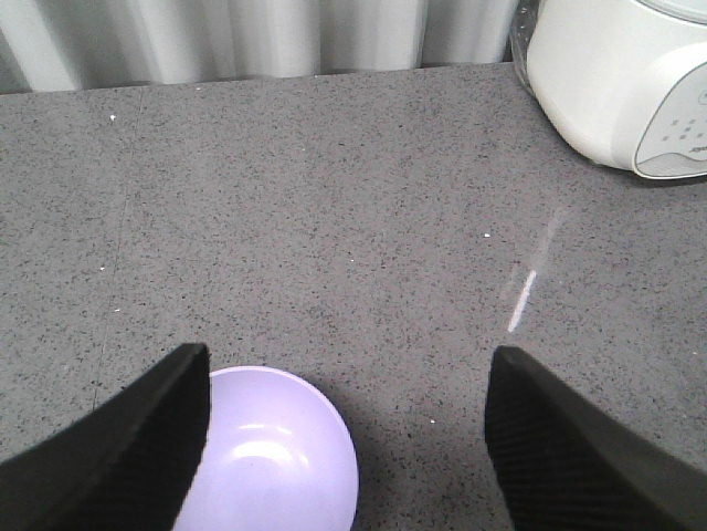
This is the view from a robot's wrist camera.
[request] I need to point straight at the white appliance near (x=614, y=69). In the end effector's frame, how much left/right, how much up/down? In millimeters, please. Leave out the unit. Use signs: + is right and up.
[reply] 214, 45
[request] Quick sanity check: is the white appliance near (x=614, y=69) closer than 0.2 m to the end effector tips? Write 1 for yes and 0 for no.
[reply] 0
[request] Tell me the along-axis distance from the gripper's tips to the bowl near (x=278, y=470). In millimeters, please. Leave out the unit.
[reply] 174
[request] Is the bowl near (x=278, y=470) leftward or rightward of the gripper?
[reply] left
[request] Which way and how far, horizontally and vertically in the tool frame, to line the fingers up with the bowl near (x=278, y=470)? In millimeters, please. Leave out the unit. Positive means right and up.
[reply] -46, -186
